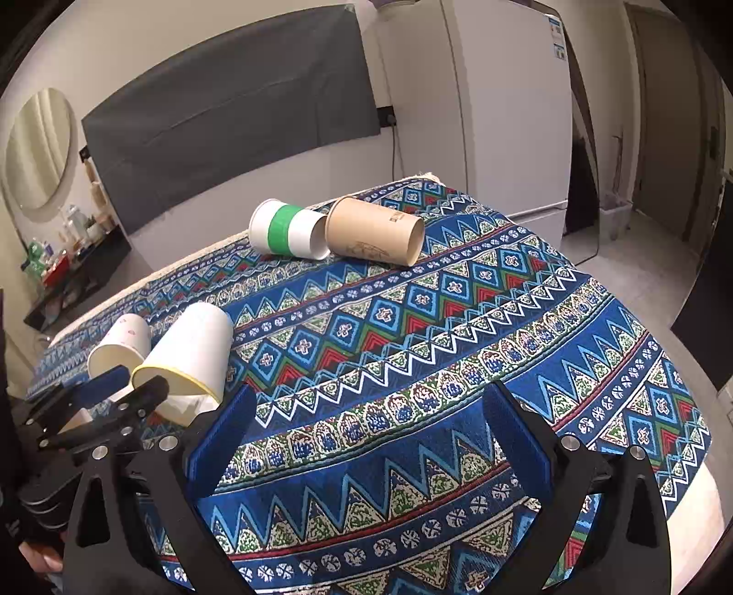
Query: What's the overall length of the brown cup near [362, 230]?
Result: About 0.101 m.
Query: Please tell me the depth of the white fridge as seen from the camera.
Result: About 0.482 m.
Query: Across, is the brown cup near [362, 230] bigger than 0.081 m? Return a boolean.
Result: False
Query: What is the distance between the camera and the brown cup near [362, 230]?
Result: About 0.267 m.
Query: Depth reading at the plain white cup near [126, 343]?
Result: About 0.189 m.
